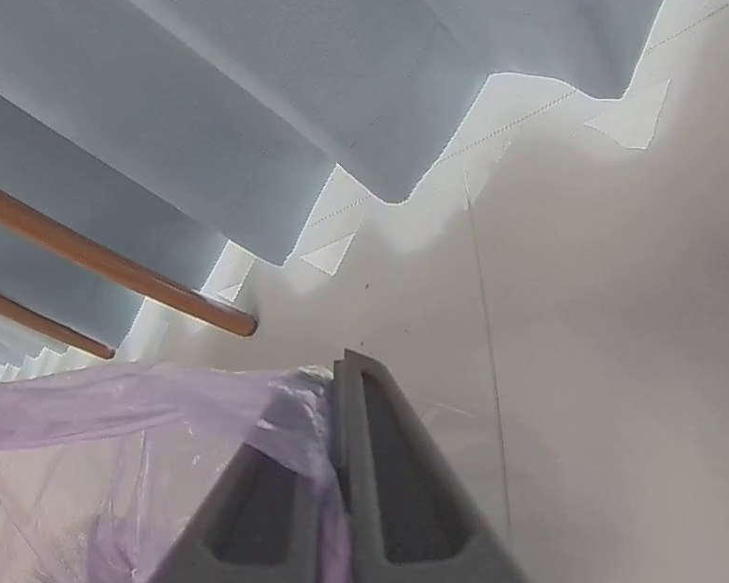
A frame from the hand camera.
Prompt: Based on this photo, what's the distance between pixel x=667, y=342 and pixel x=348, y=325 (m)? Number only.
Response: 0.284

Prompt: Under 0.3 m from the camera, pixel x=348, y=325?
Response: No.

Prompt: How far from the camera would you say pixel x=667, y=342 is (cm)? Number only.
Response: 29.2

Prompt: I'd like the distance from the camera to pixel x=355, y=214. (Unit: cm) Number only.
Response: 53.8

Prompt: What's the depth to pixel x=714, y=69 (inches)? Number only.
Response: 11.6

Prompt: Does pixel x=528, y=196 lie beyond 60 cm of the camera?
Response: No.

